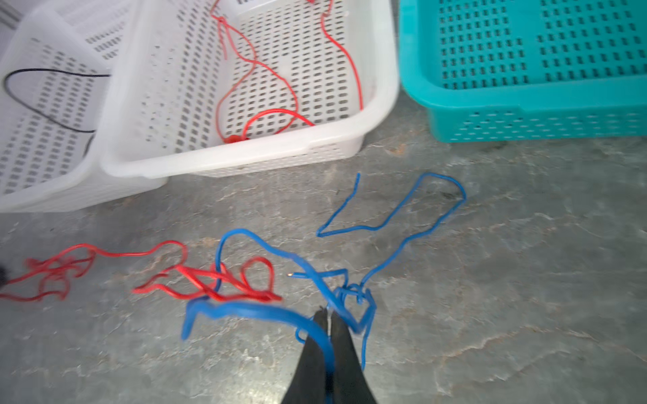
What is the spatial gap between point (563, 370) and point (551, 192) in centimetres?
12.6

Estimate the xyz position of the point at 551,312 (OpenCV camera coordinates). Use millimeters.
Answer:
(170, 84, 172)

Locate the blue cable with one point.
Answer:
[403,241]

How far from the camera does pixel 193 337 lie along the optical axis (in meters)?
0.242

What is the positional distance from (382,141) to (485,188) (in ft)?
0.347

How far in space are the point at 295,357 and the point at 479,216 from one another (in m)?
0.207

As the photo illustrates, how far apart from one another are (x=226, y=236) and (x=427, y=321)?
8.58 inches

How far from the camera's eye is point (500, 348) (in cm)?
17.4

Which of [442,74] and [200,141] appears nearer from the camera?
[442,74]

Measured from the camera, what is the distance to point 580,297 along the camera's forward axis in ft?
0.559

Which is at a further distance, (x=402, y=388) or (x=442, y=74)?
(x=442, y=74)

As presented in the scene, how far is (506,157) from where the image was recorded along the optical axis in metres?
0.211

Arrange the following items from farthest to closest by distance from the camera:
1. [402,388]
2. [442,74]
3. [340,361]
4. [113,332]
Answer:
[113,332] > [442,74] > [402,388] > [340,361]

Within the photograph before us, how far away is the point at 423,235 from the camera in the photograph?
0.211 meters

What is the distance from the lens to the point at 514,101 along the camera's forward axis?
0.398ft

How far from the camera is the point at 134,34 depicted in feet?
0.823

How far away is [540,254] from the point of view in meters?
0.184

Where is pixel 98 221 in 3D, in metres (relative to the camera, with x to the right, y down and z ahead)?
(-0.336, 0.037, 0.334)
